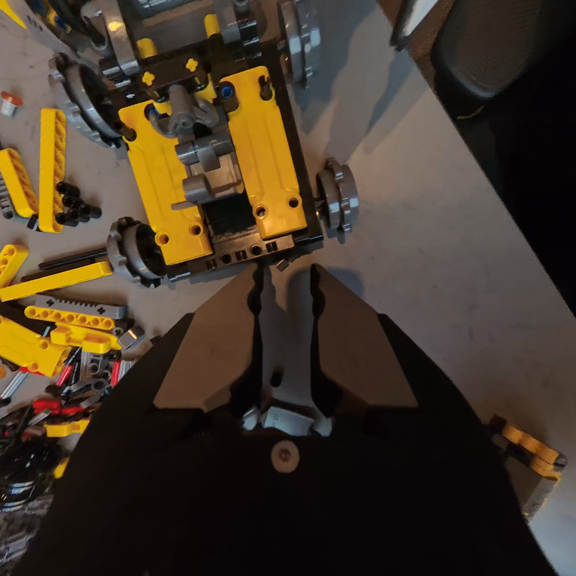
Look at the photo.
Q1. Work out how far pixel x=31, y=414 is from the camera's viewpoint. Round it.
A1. 16 centimeters

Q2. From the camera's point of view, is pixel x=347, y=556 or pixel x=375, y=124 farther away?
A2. pixel x=375, y=124

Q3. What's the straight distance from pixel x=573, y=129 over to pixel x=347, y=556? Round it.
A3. 33 centimeters

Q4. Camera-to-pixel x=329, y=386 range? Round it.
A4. 7 centimeters

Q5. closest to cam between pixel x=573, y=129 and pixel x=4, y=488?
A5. pixel x=4, y=488

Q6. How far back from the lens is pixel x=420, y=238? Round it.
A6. 15 centimeters

